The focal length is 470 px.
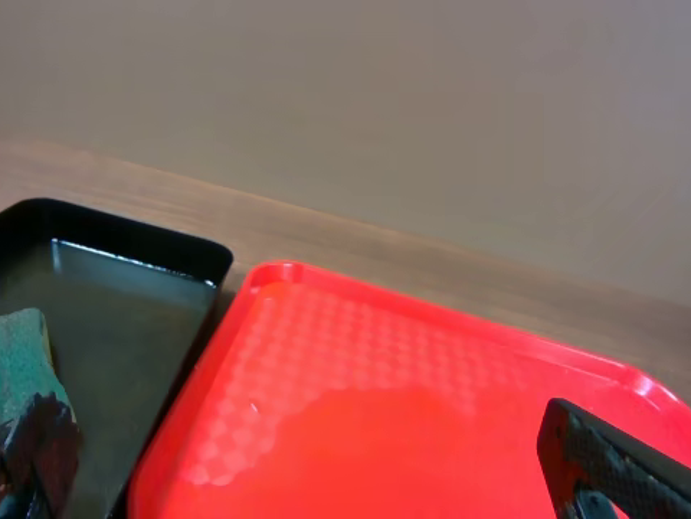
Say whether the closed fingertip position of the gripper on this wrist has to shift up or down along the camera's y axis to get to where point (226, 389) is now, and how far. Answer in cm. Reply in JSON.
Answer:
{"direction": "down", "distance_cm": 5.6}

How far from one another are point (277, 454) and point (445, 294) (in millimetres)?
298

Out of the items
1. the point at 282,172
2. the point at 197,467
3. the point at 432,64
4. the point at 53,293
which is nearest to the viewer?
the point at 197,467

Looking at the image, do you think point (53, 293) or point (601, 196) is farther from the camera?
point (601, 196)

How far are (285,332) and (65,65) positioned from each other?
44.7cm

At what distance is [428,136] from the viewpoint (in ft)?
1.92

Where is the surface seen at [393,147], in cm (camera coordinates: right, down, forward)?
(5.9, -14.0, 59.3)

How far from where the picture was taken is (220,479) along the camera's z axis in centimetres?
26.0

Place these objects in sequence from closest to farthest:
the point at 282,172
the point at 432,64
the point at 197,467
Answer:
1. the point at 197,467
2. the point at 432,64
3. the point at 282,172

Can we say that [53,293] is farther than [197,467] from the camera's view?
Yes

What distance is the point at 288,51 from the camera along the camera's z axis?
538 millimetres

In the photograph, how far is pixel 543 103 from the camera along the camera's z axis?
1.856 feet

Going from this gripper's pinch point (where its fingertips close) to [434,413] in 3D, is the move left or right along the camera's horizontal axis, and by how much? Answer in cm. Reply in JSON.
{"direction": "right", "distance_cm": 7.5}

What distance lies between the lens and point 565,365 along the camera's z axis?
0.47 metres

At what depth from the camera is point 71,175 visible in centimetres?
52.8

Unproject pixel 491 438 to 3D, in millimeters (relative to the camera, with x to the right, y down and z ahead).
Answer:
(107, 132, 353)

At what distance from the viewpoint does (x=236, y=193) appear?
610 mm

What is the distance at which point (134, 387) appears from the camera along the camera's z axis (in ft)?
0.96

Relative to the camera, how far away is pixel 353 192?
2.039 ft

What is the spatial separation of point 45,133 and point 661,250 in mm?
838

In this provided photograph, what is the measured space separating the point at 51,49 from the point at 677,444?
76.6cm

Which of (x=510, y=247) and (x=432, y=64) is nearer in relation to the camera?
(x=432, y=64)

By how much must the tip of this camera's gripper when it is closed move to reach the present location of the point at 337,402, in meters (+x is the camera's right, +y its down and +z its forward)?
(0.002, 0.069, 0.242)

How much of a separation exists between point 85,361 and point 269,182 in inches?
14.46

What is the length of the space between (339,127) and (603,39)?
305mm

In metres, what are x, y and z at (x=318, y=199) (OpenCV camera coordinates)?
(-0.037, -0.080, 0.626)

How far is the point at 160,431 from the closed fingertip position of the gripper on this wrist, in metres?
0.21
